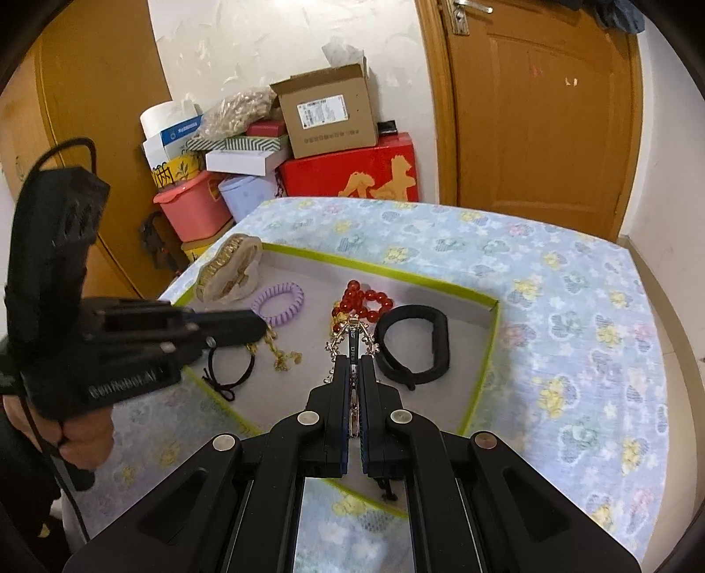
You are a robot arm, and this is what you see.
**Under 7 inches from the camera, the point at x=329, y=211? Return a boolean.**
False

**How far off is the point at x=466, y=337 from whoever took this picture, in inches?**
About 7.5 inches

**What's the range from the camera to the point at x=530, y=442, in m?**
About 0.126 metres

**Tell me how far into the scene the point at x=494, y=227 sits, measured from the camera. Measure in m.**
About 0.283 metres

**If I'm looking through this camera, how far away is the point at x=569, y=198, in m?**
About 0.745 metres

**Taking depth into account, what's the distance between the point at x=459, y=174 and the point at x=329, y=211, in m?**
About 0.664 metres

